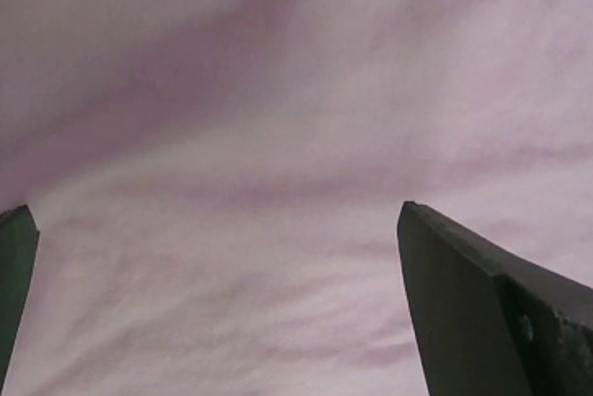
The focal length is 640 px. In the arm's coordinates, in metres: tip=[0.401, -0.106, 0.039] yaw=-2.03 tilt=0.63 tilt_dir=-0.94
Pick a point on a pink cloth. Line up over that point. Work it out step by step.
Pink cloth: pixel (224, 2)
Where the gripper would land: (184, 183)
Offset right in the picture ≈ 0.011 m
Offset up in the picture ≈ 0.048 m
Picture right, in the arm's axes = (cos(yaw), sin(yaw)) = (cos(-2.03), sin(-2.03)) = (-0.443, -0.896)
Picture up, in the arm's axes = (-sin(yaw), cos(yaw)) = (0.896, -0.443)
Move = offset right × picture right + offset up × picture up = 0.011 × (-0.443, -0.896) + 0.048 × (0.896, -0.443) = (0.038, -0.031) m
Target = tip + move = (0.401, -0.106) + (0.038, -0.031) = (0.439, -0.137) m
Distance to move = √(0.038² + (-0.031)²) = 0.049 m
Lined up before the move (within 0.02 m)? 0.049 ≥ 0.02, so no
